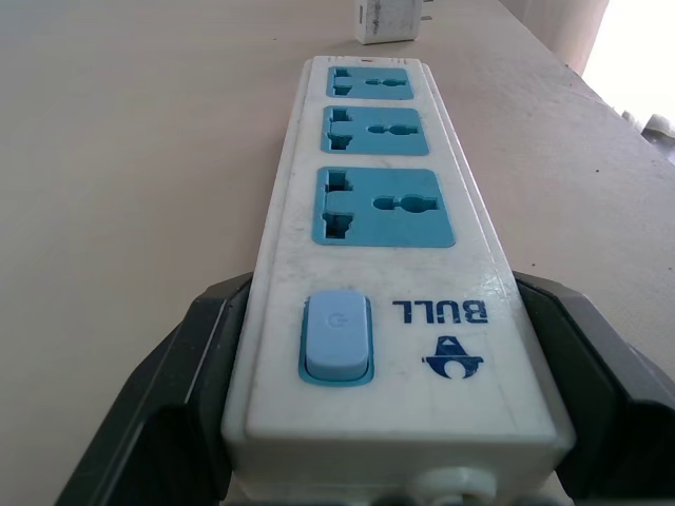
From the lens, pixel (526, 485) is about 7.0 cm away.
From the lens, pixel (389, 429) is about 6.5 cm away.
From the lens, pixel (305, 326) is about 7.6 cm away.
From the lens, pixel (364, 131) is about 13.7 cm away.
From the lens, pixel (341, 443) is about 6.4 cm away.
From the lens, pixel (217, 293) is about 8.5 cm away.
